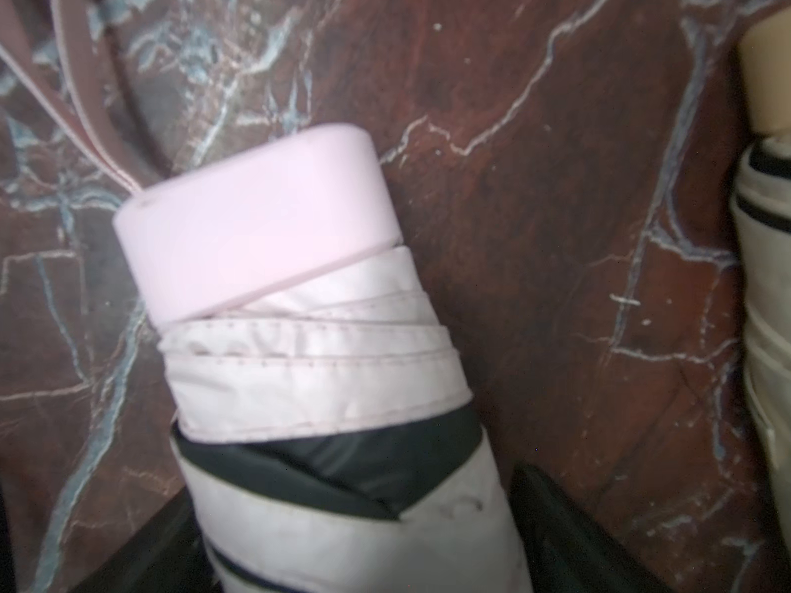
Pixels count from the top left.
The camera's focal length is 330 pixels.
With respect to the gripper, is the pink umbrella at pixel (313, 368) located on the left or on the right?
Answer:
left
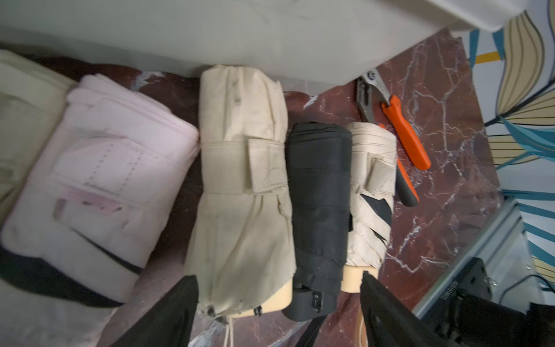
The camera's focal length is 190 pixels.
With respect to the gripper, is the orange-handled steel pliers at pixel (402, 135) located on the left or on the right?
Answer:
right
